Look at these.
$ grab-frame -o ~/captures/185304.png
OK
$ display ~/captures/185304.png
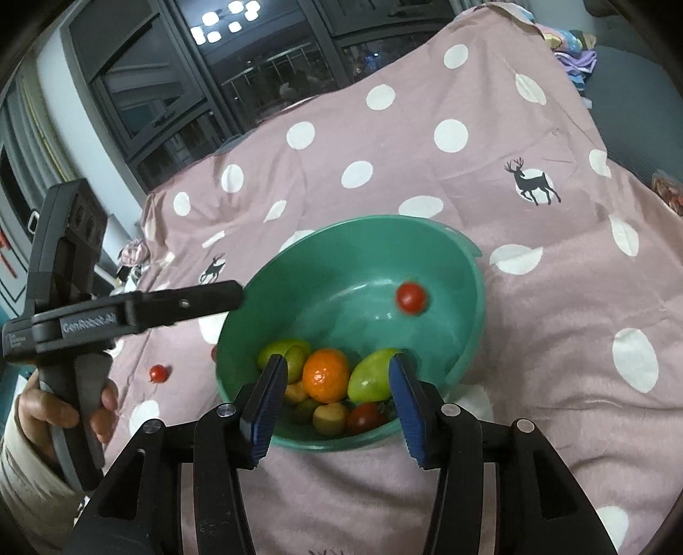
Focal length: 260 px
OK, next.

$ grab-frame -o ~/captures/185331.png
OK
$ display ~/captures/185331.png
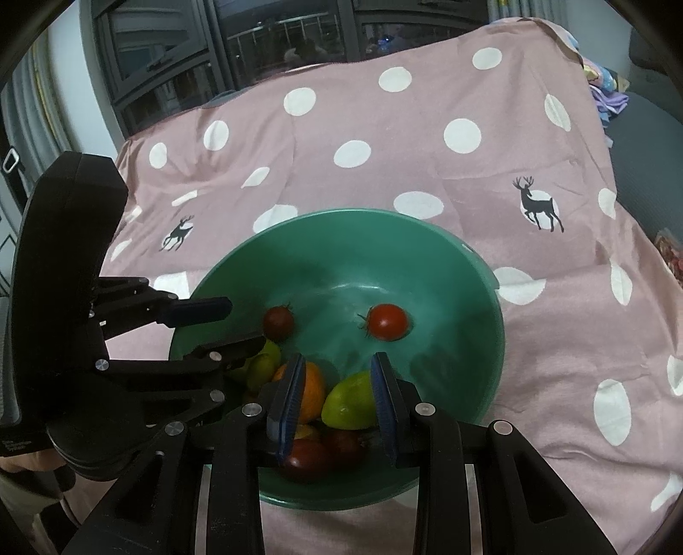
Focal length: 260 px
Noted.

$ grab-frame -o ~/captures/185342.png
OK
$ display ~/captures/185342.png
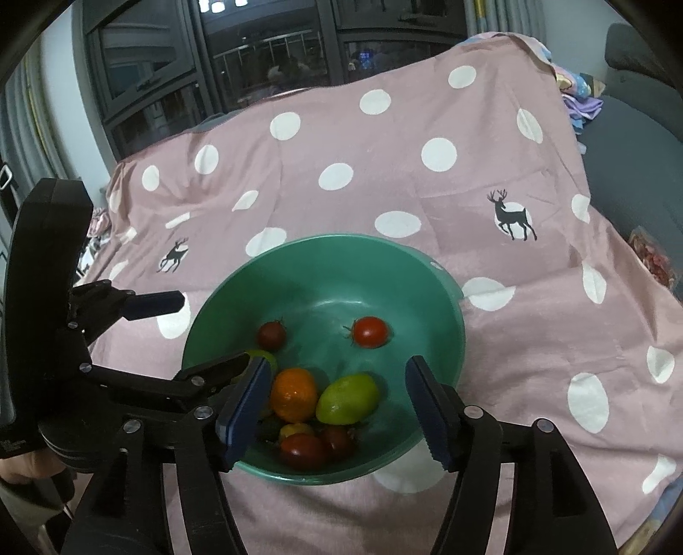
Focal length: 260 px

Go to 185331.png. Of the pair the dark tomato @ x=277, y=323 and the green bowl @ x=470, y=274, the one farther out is the dark tomato.
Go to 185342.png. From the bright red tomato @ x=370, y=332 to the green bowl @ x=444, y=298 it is 3 in.
